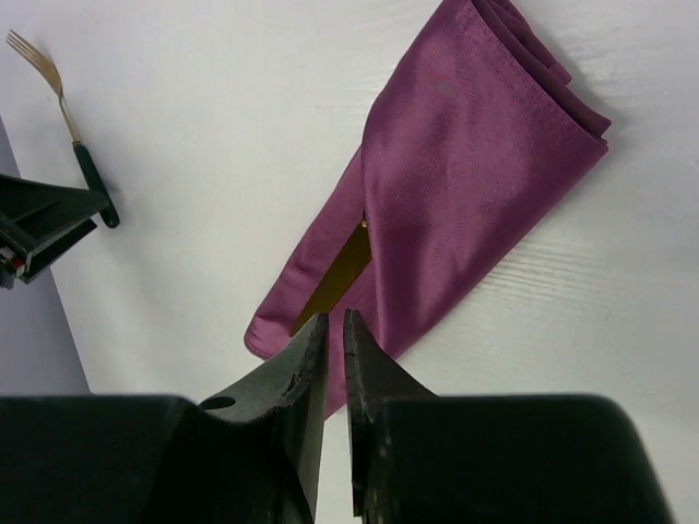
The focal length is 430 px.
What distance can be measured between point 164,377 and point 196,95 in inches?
12.41

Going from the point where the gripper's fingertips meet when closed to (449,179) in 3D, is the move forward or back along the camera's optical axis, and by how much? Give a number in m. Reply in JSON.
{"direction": "forward", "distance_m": 0.032}

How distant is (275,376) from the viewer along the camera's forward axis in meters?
0.09

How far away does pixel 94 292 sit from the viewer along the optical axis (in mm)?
521

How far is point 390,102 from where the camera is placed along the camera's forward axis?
186 mm

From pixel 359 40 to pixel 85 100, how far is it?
1.005 ft

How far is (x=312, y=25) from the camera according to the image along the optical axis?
8.65 inches

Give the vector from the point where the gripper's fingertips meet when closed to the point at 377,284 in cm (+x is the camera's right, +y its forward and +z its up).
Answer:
(1.8, 6.8, 1.0)

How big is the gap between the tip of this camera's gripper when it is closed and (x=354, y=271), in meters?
0.10

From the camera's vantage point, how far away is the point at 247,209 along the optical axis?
0.974 ft

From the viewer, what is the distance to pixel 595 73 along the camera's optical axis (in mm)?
155

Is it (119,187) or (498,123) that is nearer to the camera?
(498,123)

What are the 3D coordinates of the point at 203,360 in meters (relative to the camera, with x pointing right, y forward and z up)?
(-0.139, 0.404, -0.090)

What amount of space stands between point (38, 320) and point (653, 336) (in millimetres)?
724

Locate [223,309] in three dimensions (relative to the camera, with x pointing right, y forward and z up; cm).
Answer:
(-10.6, 35.6, -3.7)

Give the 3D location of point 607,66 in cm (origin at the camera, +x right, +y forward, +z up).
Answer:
(9.1, 15.2, 7.1)

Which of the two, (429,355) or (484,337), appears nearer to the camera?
(484,337)

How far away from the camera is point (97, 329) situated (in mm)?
553

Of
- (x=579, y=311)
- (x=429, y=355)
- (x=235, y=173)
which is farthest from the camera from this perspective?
(x=235, y=173)

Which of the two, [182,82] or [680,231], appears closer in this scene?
[680,231]

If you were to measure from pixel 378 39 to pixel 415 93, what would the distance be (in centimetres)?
4.5

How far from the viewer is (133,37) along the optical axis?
1.030ft

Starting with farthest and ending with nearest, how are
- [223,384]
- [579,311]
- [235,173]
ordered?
[223,384] > [235,173] > [579,311]

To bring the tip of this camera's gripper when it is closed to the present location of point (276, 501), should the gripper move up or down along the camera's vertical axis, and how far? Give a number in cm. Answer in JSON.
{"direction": "down", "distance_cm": 1.9}

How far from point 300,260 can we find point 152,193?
188 millimetres

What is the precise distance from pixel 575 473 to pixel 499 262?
7.02 inches

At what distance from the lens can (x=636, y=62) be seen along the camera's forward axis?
0.15m
